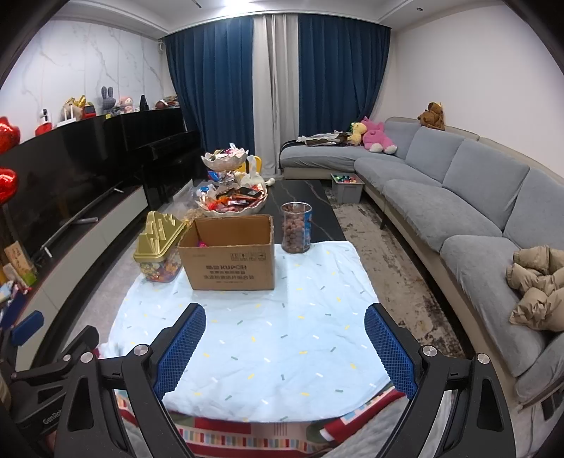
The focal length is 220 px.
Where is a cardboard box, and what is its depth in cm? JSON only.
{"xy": [238, 256], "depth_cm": 49.5}
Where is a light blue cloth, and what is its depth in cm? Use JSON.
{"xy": [286, 353], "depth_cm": 41.1}
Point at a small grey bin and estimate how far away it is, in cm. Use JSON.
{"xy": [347, 193], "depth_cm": 189.2}
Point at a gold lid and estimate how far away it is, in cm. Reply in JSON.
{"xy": [163, 228], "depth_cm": 58.9}
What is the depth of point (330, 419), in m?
0.284
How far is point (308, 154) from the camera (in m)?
2.006
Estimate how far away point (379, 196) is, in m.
1.542
